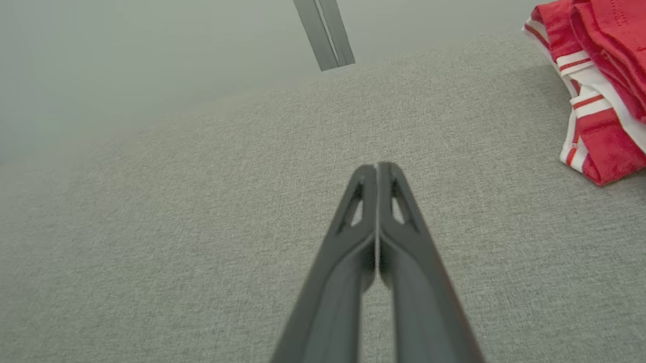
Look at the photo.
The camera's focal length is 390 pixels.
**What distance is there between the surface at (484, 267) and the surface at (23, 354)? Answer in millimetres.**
about 298 mm

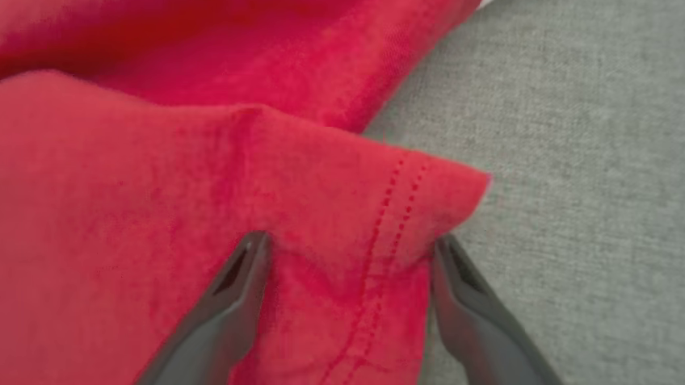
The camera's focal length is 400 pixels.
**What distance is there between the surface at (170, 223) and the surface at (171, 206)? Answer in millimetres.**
about 5 mm

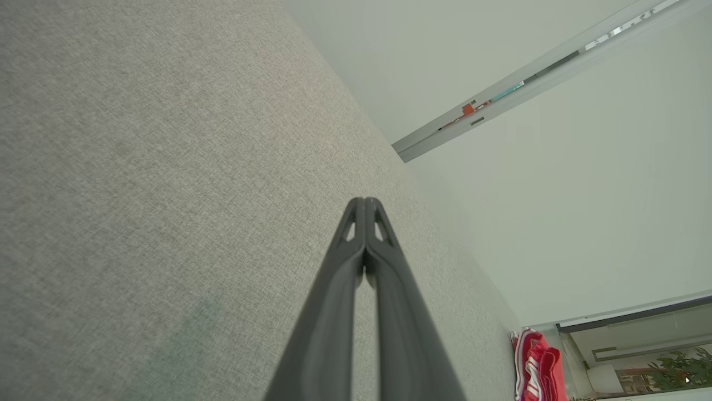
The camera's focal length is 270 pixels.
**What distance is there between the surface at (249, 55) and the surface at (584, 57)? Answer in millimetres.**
about 700 mm

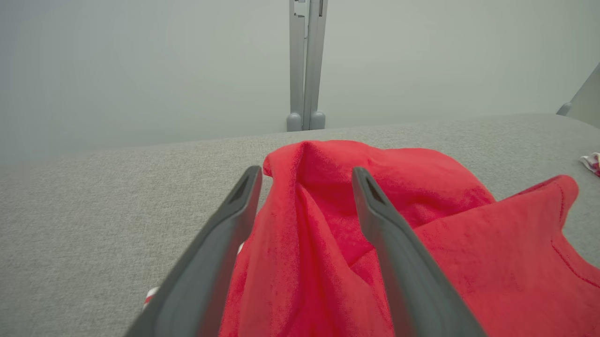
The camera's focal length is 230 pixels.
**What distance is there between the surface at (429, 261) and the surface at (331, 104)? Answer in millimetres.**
about 585 mm

